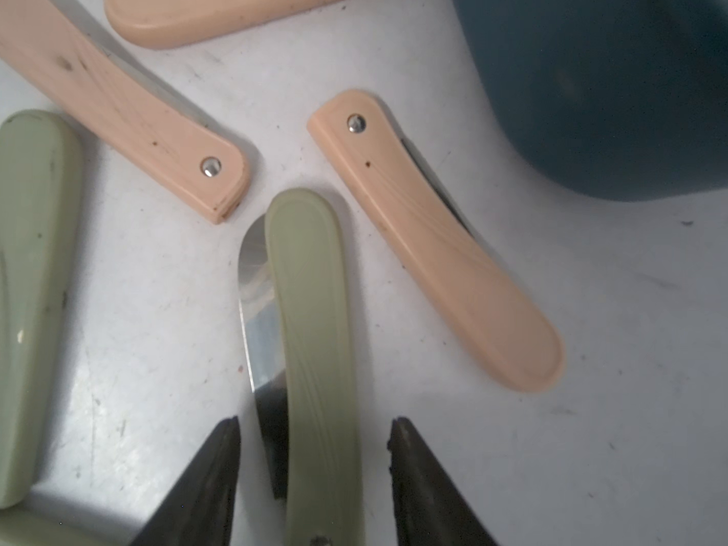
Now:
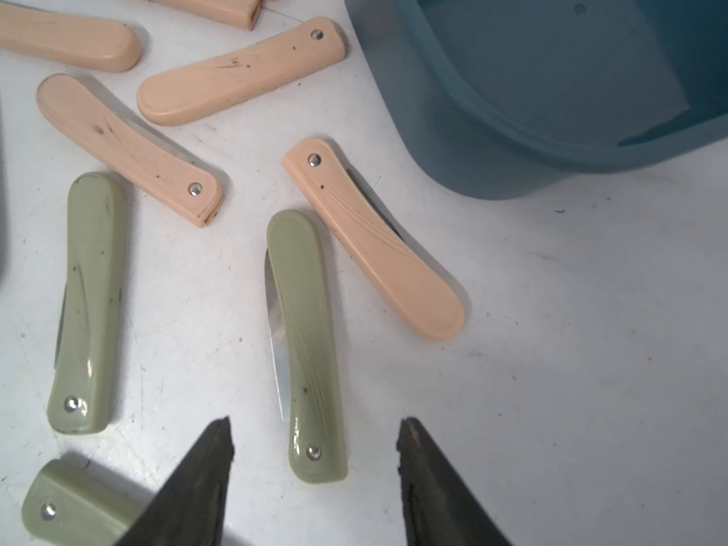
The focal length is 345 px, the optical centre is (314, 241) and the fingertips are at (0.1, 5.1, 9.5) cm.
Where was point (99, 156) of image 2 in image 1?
[58, 100]
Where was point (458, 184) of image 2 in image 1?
[572, 172]
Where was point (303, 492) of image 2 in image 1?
out of view
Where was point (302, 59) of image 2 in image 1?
out of view
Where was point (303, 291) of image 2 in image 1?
[314, 303]
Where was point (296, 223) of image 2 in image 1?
[308, 207]
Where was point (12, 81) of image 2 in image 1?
out of view
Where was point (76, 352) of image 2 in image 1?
out of view
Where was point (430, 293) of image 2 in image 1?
[517, 327]
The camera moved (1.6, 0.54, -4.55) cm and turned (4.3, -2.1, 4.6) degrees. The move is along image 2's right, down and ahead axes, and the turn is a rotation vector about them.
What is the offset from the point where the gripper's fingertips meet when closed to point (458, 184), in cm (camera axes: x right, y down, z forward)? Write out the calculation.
Match in image 1: (572, 172)
Lens distortion: small
Without the rotation = (572, 172) rotated by (-4.3, 2.1, -4.6) degrees = (583, 176)
Parallax in x = 583 - 458 = 125 px
Pixels from centre = 583 - 314 = 269 px
Depth = (focal length · move right - pixels from centre · move ahead) / parallax = (345 · 1.6 - 269 · (-4.55)) / 125 = (552 - (-1223.95)) / 125 = 1775.95 / 125 = 14.2 cm
Right of the camera = (x - centre x) · depth / focal length = (458 - 314) · 14.2 / 345 = 5.9 cm
Down from the camera = (y - centre y) · depth / focal length = (184 - 241) · 14.2 / 345 = -2.3 cm
Offset = (right, down, depth) - fingertips = (5.9, -2.3, 14.2) - (0.1, 5.1, 9.5) = (5.8, -7.4, 4.7) cm
If I closed now, would that point be between the fingertips? no
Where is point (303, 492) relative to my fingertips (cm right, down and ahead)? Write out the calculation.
Match in image 1: out of view, so can't triangulate
Depth by eye ≈ 13.3 cm
Right of the camera ≈ -0.4 cm
Down from the camera ≈ 9.1 cm
Offset = (right, down, depth) - fingertips = (-0.4, 9.1, 13.3) - (0.1, 5.1, 9.5) = (-0.5, 4.0, 3.8) cm
If I closed now, would that point be between the fingertips? no
